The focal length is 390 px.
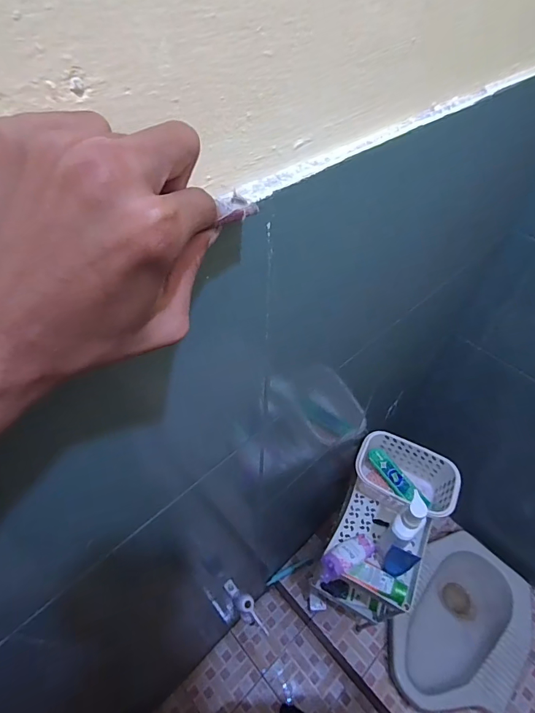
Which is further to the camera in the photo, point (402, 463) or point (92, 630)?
point (92, 630)

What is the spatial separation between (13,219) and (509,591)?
66.25 inches

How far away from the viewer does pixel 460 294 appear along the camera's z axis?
0.942 m

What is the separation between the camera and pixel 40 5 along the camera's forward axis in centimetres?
13.4

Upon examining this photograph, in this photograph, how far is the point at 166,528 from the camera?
1444 mm

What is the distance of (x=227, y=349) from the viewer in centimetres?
107.2

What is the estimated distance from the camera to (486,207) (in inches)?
31.63

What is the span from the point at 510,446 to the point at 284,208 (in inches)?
45.36

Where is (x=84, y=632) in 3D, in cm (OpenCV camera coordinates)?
(-55.4, 83.8, 118.8)

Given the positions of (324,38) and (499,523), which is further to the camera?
(499,523)

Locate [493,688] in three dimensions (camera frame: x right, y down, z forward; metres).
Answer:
(0.678, 0.996, 1.172)

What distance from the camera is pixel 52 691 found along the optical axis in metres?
1.065

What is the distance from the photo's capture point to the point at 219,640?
1376mm

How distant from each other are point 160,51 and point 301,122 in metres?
0.106

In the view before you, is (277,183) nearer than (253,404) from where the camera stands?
Yes

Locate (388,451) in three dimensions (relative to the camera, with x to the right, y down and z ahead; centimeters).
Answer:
(31.6, 24.7, 102.0)

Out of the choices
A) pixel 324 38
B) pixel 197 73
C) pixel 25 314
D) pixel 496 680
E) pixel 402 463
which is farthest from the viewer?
pixel 496 680

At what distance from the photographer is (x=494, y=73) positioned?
39.4 cm

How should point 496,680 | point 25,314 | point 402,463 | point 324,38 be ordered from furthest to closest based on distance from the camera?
1. point 496,680
2. point 402,463
3. point 324,38
4. point 25,314

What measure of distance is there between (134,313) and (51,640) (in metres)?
1.346

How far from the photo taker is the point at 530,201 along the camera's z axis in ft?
2.412

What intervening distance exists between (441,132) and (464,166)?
0.086 m

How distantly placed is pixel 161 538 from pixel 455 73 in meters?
1.519
